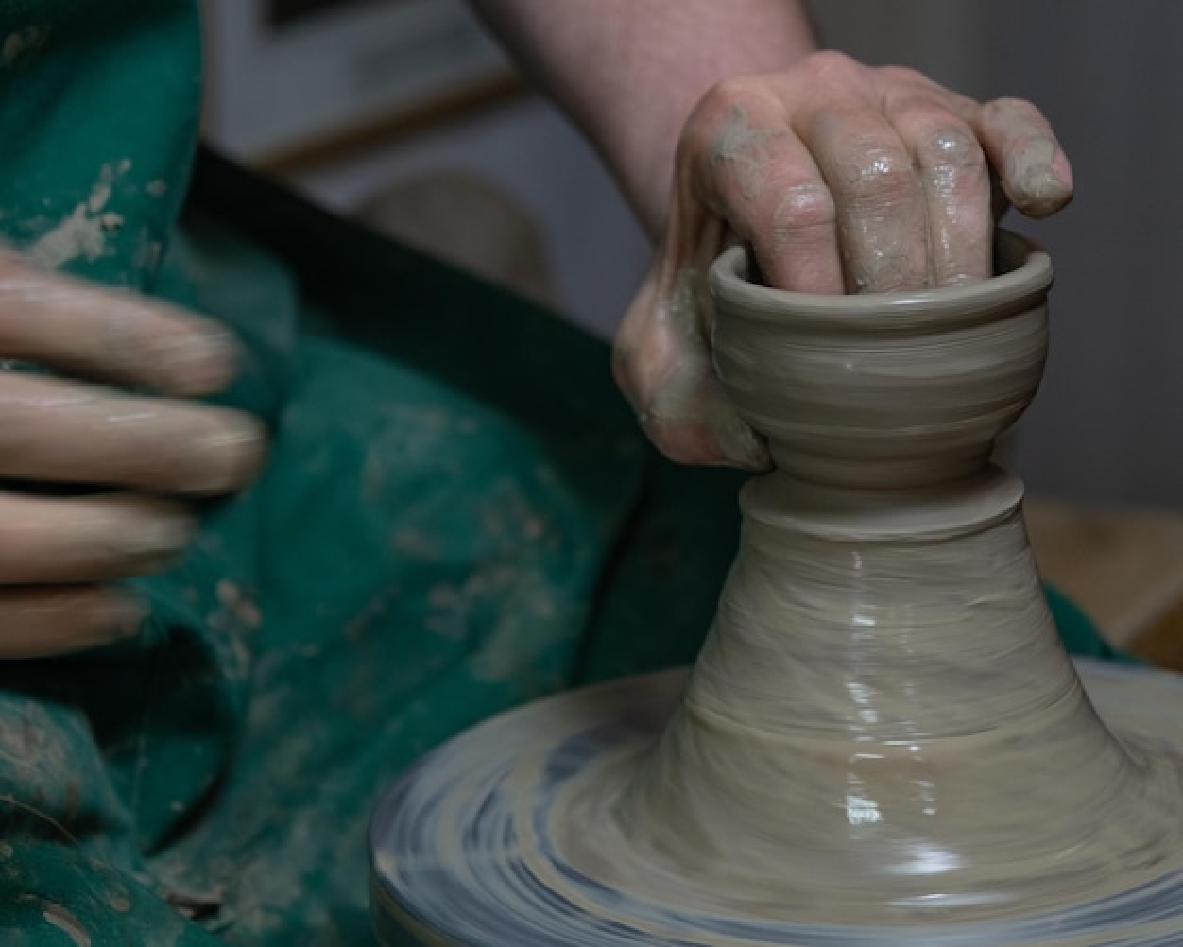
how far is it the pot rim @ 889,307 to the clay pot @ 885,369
Around 0.8 in.
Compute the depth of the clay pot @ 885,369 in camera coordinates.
Around 37.1 in.
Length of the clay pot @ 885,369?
Around 3.9 in.
